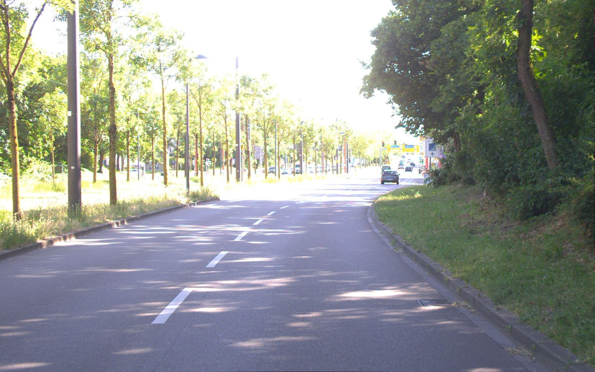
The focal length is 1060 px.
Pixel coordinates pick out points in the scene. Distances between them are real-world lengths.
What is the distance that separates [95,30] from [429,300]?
20.6 metres

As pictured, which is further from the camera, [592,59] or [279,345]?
[592,59]

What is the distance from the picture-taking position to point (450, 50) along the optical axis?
33792 millimetres

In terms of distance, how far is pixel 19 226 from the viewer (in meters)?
17.8

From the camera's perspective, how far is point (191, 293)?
507 inches

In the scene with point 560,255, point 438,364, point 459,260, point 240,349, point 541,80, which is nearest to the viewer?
point 438,364

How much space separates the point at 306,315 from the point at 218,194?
36.7 metres

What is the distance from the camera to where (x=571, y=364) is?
25.4 ft

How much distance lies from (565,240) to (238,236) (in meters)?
9.82

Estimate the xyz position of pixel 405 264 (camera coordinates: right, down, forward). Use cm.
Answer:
(180, 133, 1737)

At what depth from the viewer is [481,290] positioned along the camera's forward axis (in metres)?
12.5

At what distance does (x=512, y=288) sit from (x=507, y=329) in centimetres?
180

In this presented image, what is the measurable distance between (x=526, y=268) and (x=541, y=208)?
19.0 ft

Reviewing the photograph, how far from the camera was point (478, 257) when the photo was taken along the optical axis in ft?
50.3

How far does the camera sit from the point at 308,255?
1885 cm

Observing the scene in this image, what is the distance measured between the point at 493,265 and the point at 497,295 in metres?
2.55

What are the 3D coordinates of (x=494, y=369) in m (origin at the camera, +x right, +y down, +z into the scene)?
(1.55, 1.45, 8.27)

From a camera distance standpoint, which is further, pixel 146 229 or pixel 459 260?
pixel 146 229

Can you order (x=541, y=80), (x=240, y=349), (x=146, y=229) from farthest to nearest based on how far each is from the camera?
(x=146, y=229) > (x=541, y=80) > (x=240, y=349)

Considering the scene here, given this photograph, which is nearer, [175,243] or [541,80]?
[541,80]

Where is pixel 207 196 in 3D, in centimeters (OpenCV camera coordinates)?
(-367, 60, 4441)

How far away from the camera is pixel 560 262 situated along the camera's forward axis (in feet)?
45.4

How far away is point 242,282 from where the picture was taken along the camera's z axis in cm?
1425
